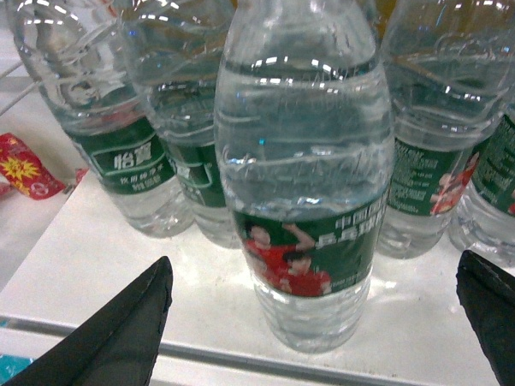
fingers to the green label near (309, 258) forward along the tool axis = 1.2 centimeters.
